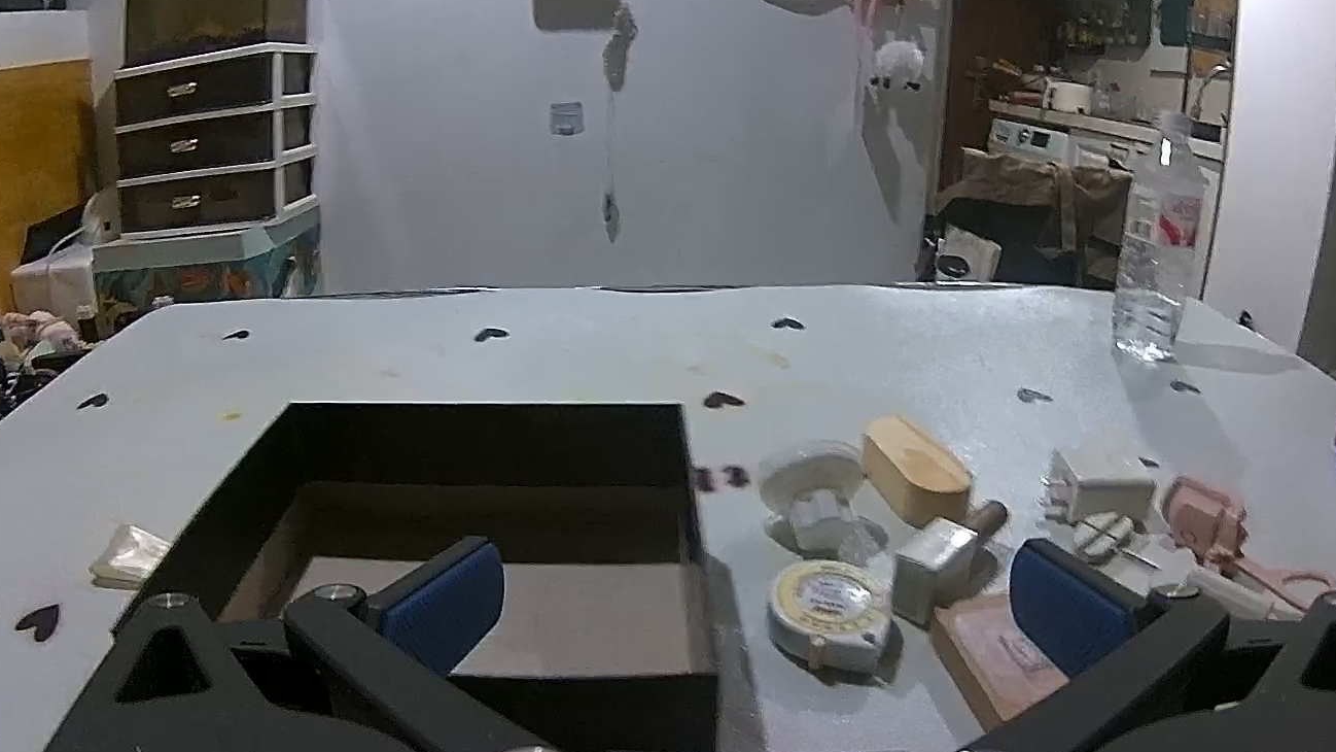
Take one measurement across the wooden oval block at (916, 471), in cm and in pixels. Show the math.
Actual span ≈ 4.5 cm
Edges: (888, 503), (942, 444)
Span in pixels = sqrt((942 - 888)^2 + (503 - 444)^2) = 80 px
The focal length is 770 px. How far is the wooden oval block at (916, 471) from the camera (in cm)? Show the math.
Distance = focal length * actual span / span in pixels = 770 * 4.5 / 80 = 43.3 cm
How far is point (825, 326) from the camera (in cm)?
68.1
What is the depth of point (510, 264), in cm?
132.6
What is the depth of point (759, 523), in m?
0.39
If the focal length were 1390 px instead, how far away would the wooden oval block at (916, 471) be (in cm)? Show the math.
Distance = focal length * actual span / span in pixels = 1390 * 4.5 / 80 = 78.2 cm
